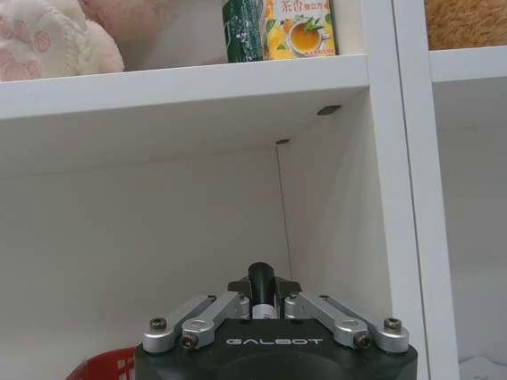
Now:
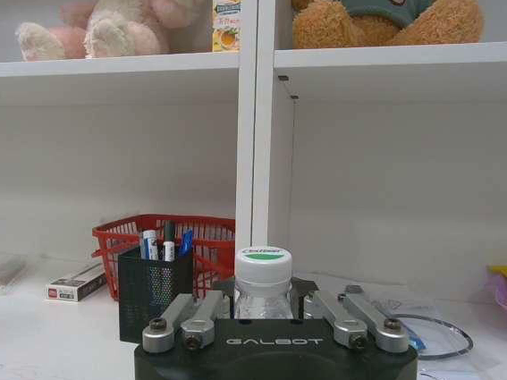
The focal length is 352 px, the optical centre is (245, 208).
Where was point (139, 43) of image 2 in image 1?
[107, 51]
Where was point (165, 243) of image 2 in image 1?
out of view
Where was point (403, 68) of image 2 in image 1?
out of view
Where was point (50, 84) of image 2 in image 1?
out of view
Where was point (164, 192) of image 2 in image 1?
[120, 310]
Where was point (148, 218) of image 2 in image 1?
[103, 360]
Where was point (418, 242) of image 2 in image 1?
[479, 299]
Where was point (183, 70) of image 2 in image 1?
[251, 96]
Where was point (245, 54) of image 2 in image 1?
[377, 59]
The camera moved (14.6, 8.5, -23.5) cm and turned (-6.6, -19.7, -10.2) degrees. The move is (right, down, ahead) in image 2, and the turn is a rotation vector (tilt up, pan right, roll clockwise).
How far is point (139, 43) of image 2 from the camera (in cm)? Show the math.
Match in image 1: (107, 51)
Lens distortion: small
Without the rotation = (107, 51) rotated by (6.6, 19.7, 10.2) degrees = (263, -1)
Disparity in x = 263 - 139 = 124 px
Pixels from centre = 263 - 245 = 18 px
Depth = (focal length * move right - pixels from centre * move ahead) / disparity = (352 * 14.6 - 18 * (-23.5)) / 124 = (5139.2 - (-423)) / 124 = 5562.2 / 124 = 44.9 cm
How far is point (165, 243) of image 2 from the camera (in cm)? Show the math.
Match in image 1: out of view, so can't triangulate
Depth by eye: about 46.4 cm
